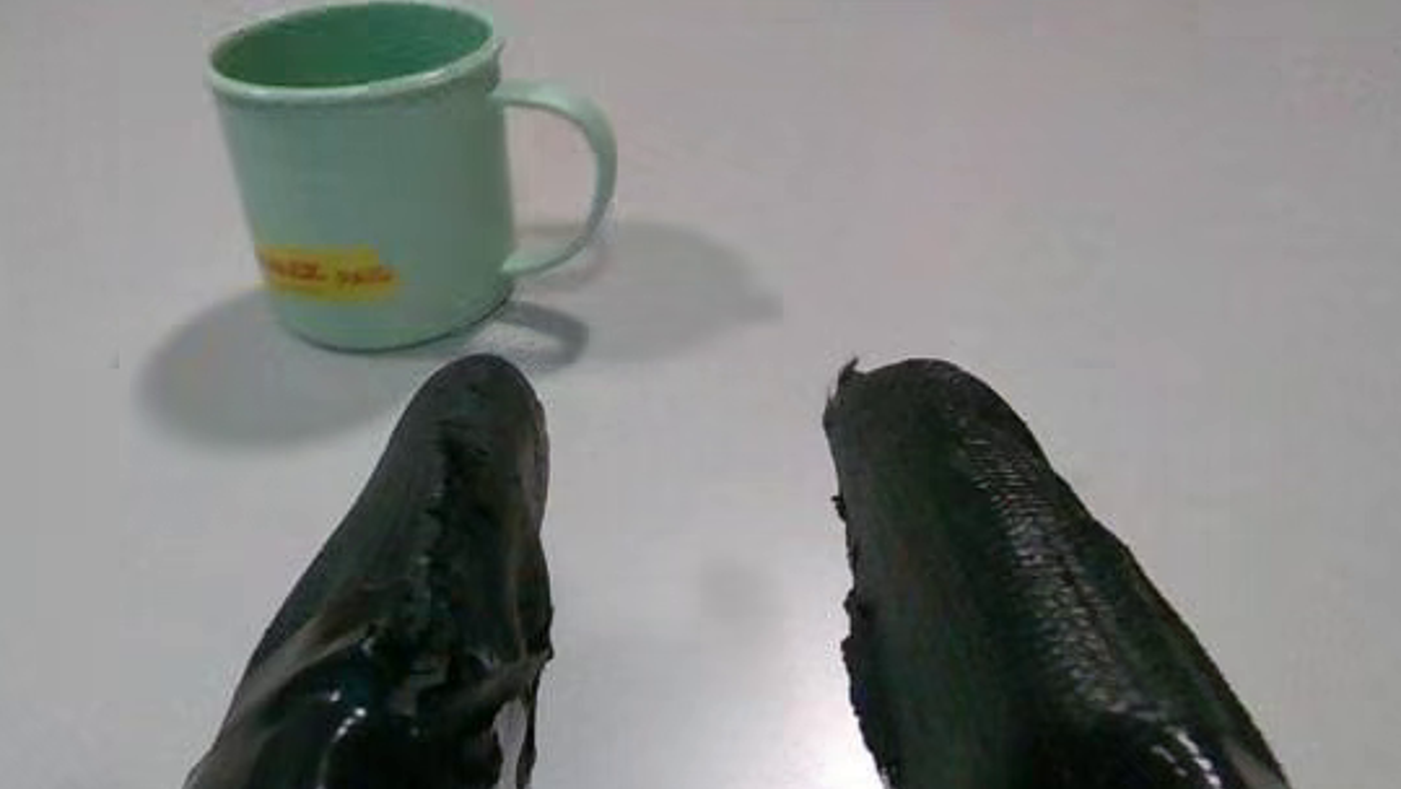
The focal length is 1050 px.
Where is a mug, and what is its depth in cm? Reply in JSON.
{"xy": [359, 169], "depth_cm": 25.9}
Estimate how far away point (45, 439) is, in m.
0.27
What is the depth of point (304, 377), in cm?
28.6
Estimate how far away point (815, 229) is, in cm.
34.1
